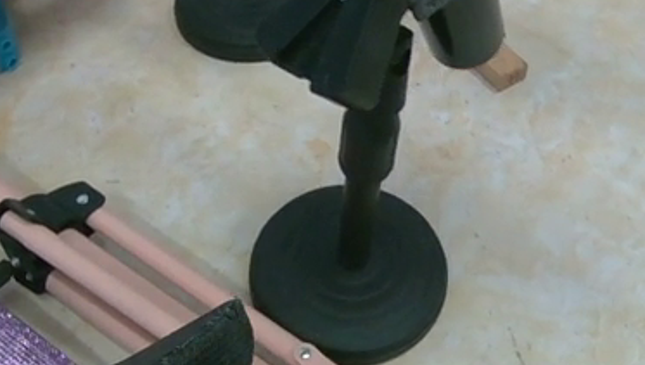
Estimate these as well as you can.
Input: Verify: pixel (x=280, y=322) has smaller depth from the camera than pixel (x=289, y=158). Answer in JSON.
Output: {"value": true}
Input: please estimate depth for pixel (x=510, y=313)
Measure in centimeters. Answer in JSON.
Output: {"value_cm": 41.2}
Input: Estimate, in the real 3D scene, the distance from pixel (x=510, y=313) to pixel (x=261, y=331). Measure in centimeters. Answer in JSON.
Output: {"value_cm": 13.9}
